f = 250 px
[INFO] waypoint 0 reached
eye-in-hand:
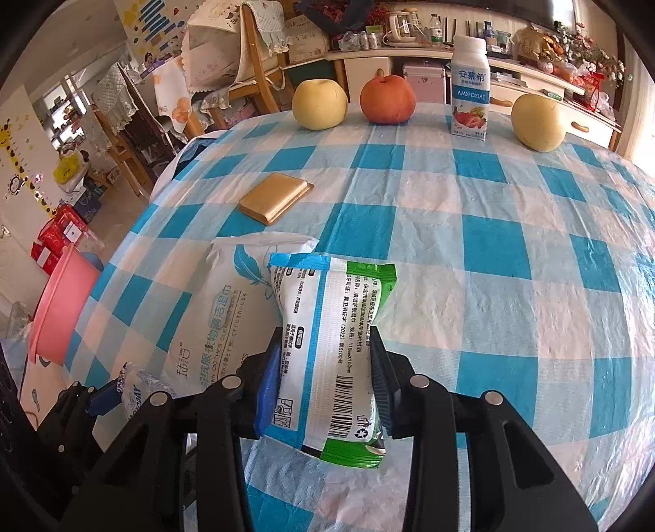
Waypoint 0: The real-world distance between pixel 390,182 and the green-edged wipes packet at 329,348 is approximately 173mm.
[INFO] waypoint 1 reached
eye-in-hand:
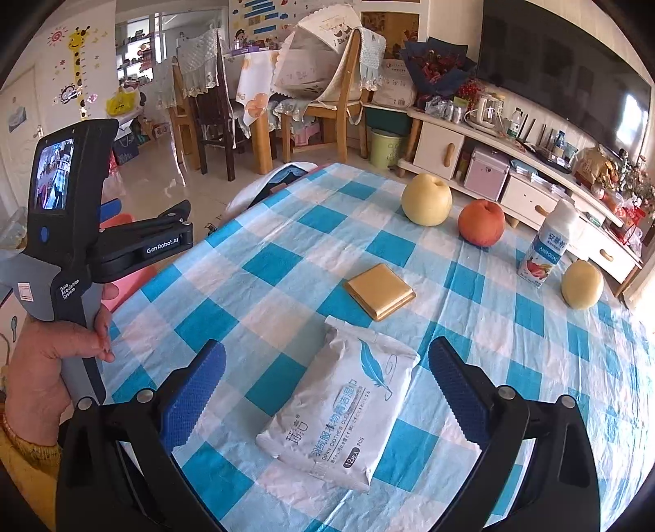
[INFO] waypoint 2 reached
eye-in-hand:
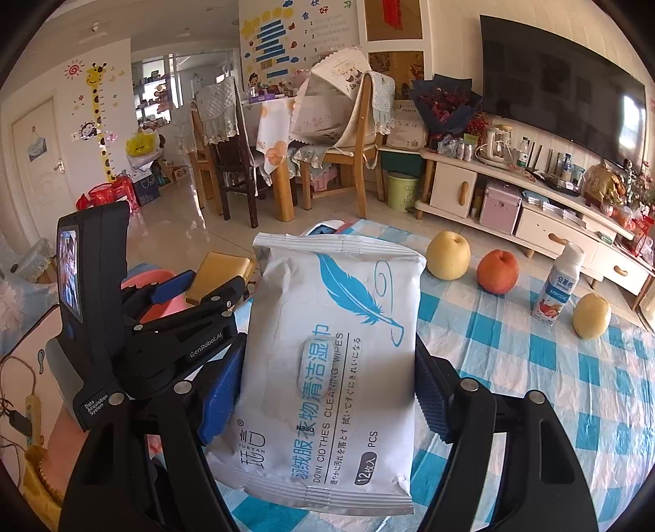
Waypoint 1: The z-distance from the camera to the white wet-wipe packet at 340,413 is 172mm.
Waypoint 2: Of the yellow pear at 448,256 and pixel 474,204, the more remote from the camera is pixel 474,204.
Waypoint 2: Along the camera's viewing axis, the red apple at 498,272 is 342mm out.
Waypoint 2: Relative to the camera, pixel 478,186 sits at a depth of 1217mm.
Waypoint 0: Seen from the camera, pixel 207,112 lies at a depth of 1187mm.
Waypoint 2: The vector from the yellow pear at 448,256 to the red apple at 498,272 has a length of 90mm.
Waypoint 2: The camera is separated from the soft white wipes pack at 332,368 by 94mm.
